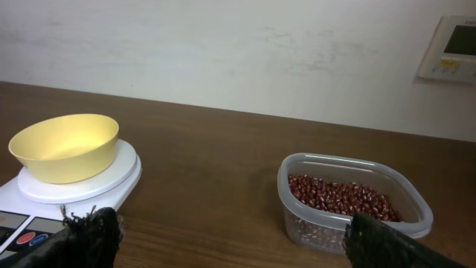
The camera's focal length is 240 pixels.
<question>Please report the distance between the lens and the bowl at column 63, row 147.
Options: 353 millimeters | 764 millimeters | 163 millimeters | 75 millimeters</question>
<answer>353 millimeters</answer>
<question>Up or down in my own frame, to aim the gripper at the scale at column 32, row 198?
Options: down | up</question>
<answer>down</answer>
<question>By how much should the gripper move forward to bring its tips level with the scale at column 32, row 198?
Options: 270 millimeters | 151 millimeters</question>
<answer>151 millimeters</answer>
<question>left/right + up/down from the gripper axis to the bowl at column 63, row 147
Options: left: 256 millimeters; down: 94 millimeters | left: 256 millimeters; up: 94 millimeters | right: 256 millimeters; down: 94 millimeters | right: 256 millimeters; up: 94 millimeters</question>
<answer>left: 256 millimeters; down: 94 millimeters</answer>
